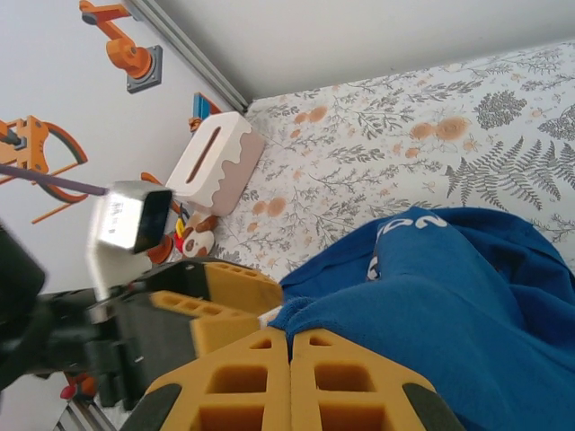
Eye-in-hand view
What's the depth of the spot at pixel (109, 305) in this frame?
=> 20.6 centimeters
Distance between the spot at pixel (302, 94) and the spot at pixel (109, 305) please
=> 62.4 centimeters
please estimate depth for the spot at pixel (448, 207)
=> 39.8 centimeters
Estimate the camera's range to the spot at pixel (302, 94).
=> 73.5 centimeters
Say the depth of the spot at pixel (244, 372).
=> 7.3 centimeters
